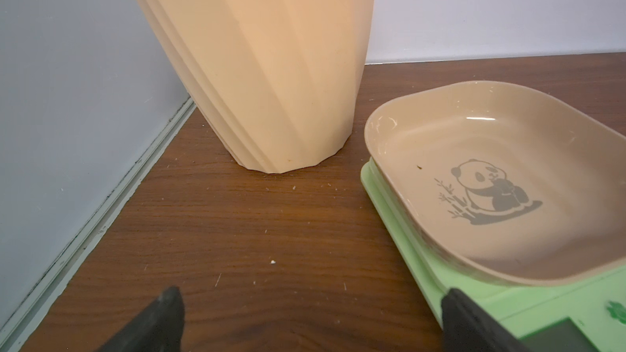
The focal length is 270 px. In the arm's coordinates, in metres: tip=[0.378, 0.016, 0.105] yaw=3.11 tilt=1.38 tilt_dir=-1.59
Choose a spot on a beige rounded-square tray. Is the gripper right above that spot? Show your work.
Beige rounded-square tray: at (505, 180)
Spot straight below the gripper: below the picture
Error right in the picture ≈ 0.134 m
Error up in the picture ≈ 0.087 m
Picture right, in the arm's axes = (cos(yaw), sin(yaw)) = (cos(3.11), sin(3.11)) = (-1.000, 0.032)
Picture up, in the arm's axes = (-sin(yaw), cos(yaw)) = (-0.032, -1.000)
Move = error right · picture right + error up · picture up = 0.134 · (-1.000, 0.032) + 0.087 · (-0.032, -1.000) = (-0.137, -0.083) m
Target = tip + move = (0.378, 0.016) + (-0.137, -0.083) = (0.241, -0.067) m
Length of the move = √((-0.137)² + (-0.083)²) = 0.160 m
Lined up (within 0.02 m)? 0.160 ≥ 0.02, so no
